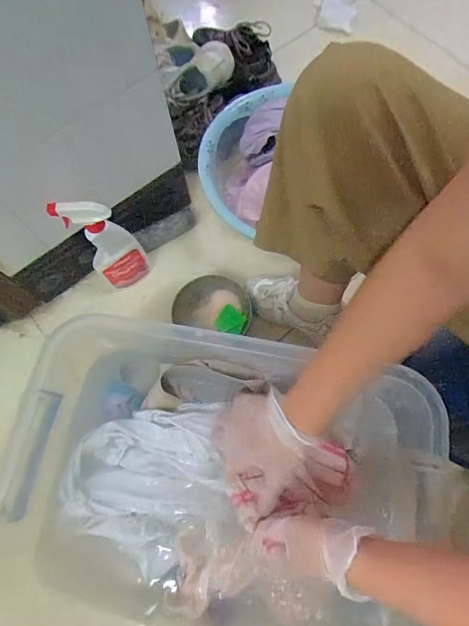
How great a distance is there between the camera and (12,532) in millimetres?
446

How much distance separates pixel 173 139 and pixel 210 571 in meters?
0.672

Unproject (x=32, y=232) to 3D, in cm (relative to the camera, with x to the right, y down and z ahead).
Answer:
(-33.4, -13.3, 63.9)

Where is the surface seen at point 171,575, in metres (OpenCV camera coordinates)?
(-0.074, 0.307, 0.452)

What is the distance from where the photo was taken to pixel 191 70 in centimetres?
76.3

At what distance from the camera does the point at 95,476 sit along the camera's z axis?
1.607ft

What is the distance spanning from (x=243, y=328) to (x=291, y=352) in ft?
0.955

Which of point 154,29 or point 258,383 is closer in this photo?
point 258,383

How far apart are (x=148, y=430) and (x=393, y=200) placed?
1.373 feet

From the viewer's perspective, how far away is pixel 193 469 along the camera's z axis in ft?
1.601

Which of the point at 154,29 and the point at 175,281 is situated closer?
the point at 175,281

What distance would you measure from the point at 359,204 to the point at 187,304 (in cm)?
37.7

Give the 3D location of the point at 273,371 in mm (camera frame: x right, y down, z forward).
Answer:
(53, 78, 516)

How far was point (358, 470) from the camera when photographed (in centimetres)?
49.6

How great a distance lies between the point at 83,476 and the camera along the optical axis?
49.2cm

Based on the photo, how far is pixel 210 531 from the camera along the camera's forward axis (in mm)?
470

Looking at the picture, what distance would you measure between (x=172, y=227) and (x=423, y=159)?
1.670 ft

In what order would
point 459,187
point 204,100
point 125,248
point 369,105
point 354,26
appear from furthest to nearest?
point 354,26 > point 204,100 > point 125,248 > point 369,105 > point 459,187

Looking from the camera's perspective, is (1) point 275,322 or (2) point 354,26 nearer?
(1) point 275,322

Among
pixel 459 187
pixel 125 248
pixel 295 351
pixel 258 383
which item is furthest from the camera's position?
pixel 125 248

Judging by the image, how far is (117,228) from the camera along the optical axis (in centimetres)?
65.7

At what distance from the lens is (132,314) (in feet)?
2.629

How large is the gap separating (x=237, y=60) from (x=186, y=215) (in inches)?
14.14
